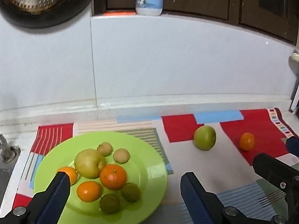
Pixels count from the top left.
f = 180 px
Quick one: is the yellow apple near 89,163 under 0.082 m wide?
yes
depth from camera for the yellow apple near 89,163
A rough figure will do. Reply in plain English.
In this image, the depth of the yellow apple near 89,163 is roughly 0.28 m.
